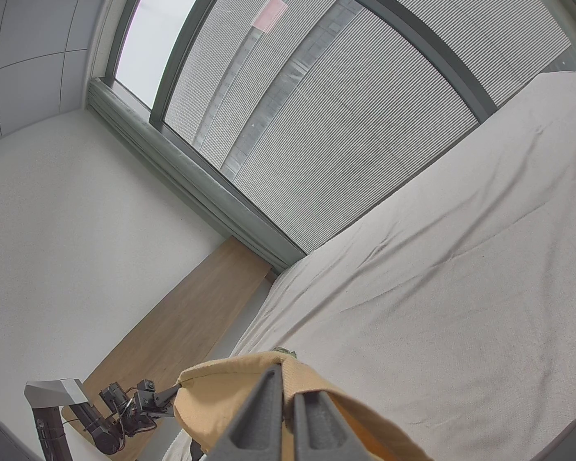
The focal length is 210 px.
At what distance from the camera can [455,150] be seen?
737 mm

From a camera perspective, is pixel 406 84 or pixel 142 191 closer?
pixel 406 84

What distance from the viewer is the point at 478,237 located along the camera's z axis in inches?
13.70

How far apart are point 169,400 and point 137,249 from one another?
1125 millimetres

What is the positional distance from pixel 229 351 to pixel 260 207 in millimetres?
979

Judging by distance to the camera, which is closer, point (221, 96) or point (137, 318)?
point (137, 318)

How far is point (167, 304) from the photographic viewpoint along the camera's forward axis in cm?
101.8

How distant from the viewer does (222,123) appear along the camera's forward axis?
4.413ft

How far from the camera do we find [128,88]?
4.880 ft

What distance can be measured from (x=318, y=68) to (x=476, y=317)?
1232mm

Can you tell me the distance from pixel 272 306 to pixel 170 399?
0.816 meters

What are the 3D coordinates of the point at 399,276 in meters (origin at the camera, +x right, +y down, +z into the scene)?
(0.276, 0.108, 0.479)

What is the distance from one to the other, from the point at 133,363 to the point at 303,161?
141.1 cm

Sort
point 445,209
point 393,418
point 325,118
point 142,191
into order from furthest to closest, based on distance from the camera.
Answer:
point 142,191
point 325,118
point 445,209
point 393,418

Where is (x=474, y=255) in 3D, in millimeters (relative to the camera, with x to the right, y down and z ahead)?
(361, 38, 328)

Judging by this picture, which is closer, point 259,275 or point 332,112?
point 332,112

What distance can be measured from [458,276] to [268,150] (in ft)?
4.007

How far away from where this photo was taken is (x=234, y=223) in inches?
57.55

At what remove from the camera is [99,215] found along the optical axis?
111.1 centimetres

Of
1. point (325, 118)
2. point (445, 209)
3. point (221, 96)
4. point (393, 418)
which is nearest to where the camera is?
point (393, 418)

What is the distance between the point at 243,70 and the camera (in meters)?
1.117

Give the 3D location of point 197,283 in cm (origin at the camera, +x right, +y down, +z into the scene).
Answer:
(-54.7, 30.9, 120.0)

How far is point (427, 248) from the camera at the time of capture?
46.9cm
